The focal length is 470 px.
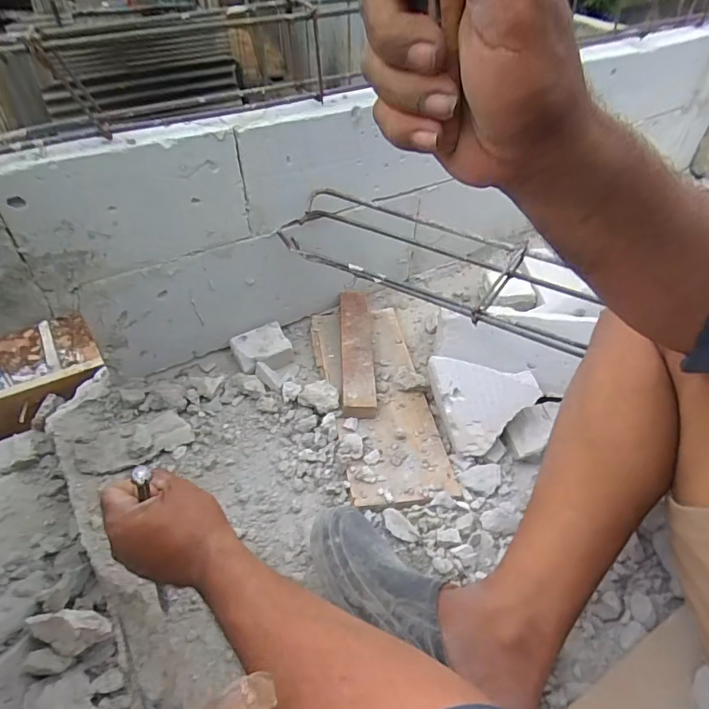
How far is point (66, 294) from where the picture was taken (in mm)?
659

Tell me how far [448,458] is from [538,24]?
0.560m

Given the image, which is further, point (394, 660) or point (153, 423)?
point (153, 423)

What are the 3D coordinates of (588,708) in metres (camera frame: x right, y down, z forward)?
(0.231, 0.349, 0.467)

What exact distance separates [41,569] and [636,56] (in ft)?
4.589

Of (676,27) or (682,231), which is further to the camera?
(676,27)

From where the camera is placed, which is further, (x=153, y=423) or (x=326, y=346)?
(x=326, y=346)

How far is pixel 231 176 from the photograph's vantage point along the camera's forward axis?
0.679 meters

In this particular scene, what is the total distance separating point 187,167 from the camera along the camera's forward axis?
64.5 centimetres

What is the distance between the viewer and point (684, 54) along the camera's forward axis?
41.26 inches

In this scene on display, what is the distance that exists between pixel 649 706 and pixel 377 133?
2.586ft

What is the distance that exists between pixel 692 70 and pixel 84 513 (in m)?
1.489

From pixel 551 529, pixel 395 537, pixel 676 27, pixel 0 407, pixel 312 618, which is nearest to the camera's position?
pixel 312 618

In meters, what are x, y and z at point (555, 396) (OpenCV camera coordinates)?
(0.312, 0.066, 0.738)

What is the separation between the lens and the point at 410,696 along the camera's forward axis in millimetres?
250

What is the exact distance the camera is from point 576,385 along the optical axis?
0.516 metres

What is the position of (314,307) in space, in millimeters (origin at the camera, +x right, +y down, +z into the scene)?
(-77, -90, 909)

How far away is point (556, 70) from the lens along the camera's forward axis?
0.205 metres

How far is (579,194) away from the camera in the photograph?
0.842 ft

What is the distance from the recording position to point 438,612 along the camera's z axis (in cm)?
44.8

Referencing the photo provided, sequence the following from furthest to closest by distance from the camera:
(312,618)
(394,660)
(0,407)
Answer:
(0,407) → (312,618) → (394,660)

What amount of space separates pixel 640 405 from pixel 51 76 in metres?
0.721

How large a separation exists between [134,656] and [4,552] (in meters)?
0.273
